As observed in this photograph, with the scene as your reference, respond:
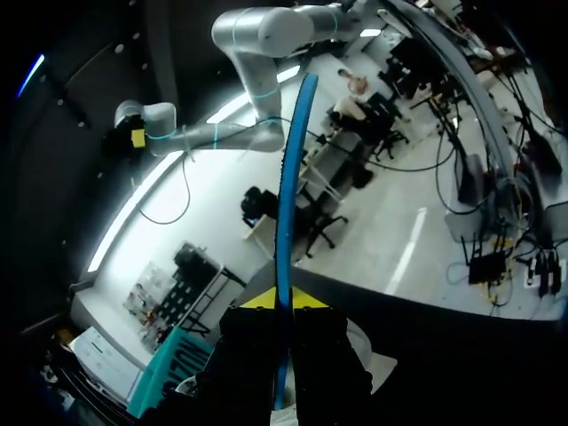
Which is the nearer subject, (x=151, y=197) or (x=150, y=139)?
(x=150, y=139)

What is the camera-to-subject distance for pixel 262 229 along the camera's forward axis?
3075mm

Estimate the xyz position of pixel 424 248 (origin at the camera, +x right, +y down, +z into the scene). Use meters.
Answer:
(0.908, 0.196, 0.961)

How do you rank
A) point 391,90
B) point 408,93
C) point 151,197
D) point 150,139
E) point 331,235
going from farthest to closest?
point 391,90 → point 408,93 → point 151,197 → point 331,235 → point 150,139

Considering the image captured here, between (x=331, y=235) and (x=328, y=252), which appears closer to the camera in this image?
(x=328, y=252)

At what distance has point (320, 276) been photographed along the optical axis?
0.39 metres

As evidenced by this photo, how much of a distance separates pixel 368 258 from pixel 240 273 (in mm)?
2168

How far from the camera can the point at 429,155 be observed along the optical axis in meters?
1.50

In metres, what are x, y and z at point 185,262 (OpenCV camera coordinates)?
(-1.371, 0.614, 2.294)

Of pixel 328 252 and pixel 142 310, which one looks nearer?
pixel 328 252

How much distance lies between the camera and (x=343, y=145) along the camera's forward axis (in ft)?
12.51

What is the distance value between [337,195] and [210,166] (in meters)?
2.21

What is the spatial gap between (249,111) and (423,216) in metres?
3.59

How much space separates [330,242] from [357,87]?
120.87 inches

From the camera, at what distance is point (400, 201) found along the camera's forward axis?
1.53m

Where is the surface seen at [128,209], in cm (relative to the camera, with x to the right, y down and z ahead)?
(-243.7, -12.5, 216.4)

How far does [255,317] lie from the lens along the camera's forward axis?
0.257 feet

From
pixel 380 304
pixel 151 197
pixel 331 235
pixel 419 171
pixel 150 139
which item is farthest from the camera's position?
pixel 151 197

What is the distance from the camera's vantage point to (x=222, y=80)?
9.374ft

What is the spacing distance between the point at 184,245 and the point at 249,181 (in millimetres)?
1534

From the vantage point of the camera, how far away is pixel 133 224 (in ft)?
8.23

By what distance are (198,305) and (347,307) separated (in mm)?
3170

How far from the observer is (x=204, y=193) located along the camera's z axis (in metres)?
2.93
